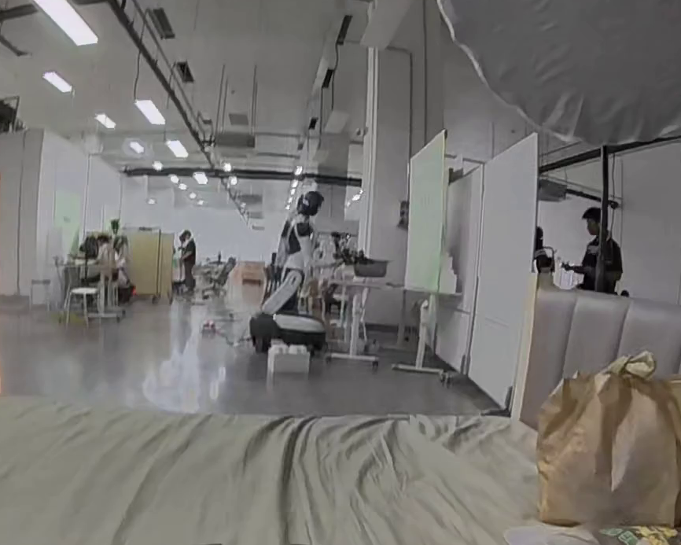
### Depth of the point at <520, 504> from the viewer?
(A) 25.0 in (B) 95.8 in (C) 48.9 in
(A)

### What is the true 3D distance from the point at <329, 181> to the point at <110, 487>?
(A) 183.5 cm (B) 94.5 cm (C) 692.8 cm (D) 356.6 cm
(C)

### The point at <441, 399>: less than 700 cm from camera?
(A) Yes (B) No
(A)

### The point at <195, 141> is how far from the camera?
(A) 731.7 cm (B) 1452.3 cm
(A)

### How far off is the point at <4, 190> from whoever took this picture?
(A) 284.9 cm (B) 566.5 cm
(B)

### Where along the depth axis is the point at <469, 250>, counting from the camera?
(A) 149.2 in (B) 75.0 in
(A)

